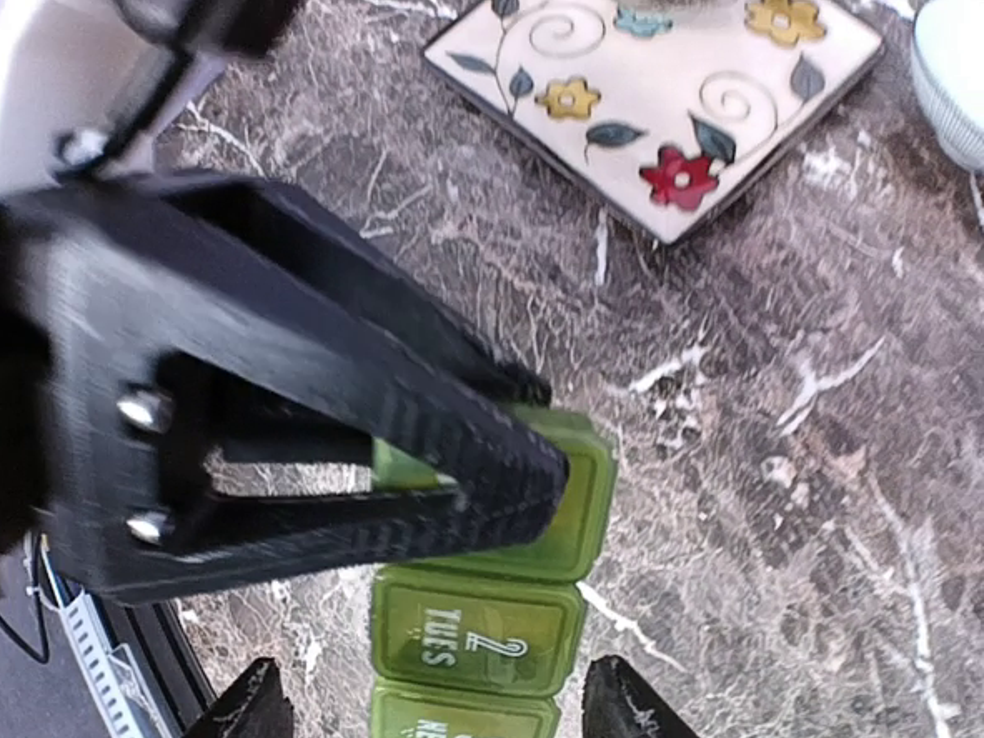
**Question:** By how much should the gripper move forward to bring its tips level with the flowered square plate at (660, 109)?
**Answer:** around 239 millimeters

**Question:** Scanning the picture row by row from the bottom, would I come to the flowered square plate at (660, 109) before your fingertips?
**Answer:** no

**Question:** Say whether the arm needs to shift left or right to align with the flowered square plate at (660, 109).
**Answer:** right

